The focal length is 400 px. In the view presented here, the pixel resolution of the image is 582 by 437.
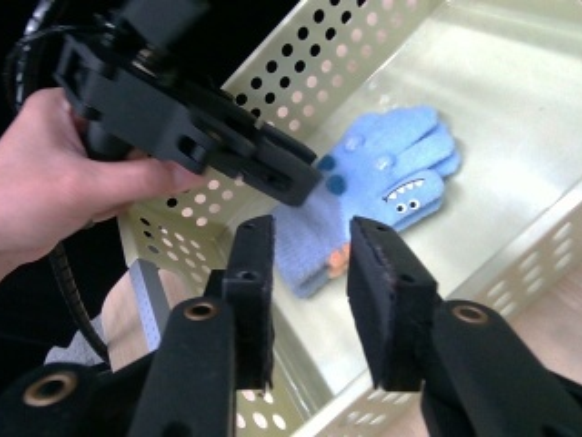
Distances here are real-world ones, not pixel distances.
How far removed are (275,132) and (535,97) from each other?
0.15m

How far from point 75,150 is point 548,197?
0.24 meters

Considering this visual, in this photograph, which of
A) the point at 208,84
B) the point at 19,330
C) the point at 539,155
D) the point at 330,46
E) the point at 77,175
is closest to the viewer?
the point at 77,175

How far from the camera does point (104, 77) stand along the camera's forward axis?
16.3cm

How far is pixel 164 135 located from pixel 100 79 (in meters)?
0.04

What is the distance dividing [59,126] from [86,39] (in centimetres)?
5.0

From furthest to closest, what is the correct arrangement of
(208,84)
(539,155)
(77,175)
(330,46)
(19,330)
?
(19,330) > (330,46) > (208,84) > (539,155) > (77,175)

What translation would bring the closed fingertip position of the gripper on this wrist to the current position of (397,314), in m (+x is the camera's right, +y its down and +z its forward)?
(0.015, 0.010, -0.042)

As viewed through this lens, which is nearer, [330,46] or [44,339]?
[330,46]

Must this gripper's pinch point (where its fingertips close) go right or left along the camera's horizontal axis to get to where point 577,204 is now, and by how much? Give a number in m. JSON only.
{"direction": "right", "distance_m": 0.081}

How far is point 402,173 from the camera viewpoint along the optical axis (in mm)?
232

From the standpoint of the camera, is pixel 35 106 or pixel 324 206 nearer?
pixel 35 106

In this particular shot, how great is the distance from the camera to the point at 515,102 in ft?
0.76

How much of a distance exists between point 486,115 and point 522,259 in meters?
0.14

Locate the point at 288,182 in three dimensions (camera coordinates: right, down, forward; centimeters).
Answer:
(-0.2, -1.9, 21.5)

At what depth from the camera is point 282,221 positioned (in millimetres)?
254

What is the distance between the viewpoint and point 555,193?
7.87 inches

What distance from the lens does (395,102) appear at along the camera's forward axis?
0.28m

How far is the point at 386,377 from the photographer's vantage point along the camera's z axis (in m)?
0.08

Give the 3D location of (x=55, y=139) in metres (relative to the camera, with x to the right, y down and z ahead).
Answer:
(-0.119, -0.040, 0.193)

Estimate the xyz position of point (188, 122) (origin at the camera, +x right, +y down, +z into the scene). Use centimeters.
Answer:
(-4.4, -4.1, 16.8)

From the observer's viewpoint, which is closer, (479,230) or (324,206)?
(479,230)

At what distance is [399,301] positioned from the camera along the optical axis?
7.0 cm

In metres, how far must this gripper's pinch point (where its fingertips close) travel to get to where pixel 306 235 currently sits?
0.13

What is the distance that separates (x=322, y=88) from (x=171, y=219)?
15.1cm

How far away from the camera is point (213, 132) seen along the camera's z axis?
0.18 metres

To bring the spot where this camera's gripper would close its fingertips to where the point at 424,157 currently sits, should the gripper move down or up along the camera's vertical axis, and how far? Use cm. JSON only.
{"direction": "up", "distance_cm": 4.2}
